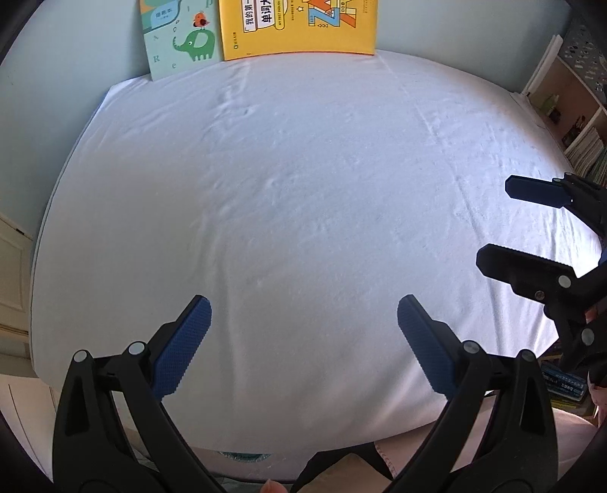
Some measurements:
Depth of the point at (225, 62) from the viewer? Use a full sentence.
The depth of the point at (225, 62) is 36.3 cm.

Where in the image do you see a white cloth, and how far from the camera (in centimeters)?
(304, 190), 24.3 cm

